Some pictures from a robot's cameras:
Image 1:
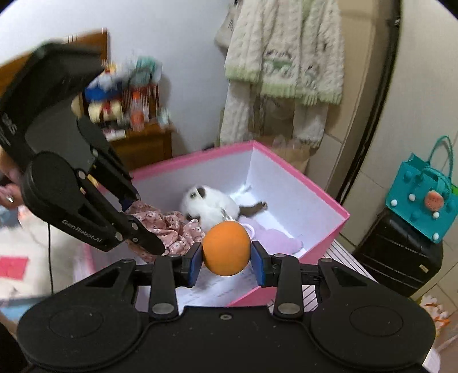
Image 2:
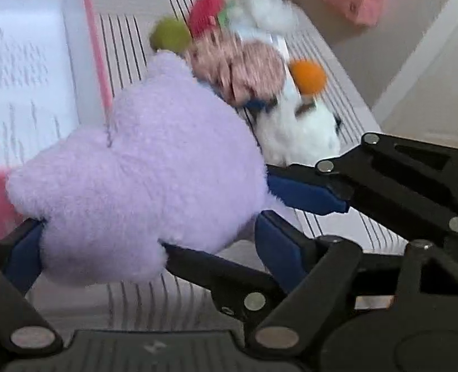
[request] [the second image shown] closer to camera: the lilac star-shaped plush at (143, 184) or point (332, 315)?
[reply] point (332, 315)
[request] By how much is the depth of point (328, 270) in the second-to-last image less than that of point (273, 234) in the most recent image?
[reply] 0.064 m
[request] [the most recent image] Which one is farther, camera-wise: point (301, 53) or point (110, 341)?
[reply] point (301, 53)
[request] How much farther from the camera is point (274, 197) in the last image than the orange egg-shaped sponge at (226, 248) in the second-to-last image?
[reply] 0.048 m
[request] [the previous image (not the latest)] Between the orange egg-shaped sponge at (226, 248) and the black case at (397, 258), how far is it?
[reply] 0.812 m
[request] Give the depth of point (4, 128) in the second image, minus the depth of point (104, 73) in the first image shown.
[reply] -0.449 m
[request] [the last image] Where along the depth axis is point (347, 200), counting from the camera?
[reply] 0.169 m
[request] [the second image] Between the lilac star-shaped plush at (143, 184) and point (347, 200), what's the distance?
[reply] 0.084 m
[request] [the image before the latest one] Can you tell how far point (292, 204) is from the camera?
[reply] 0.322 m
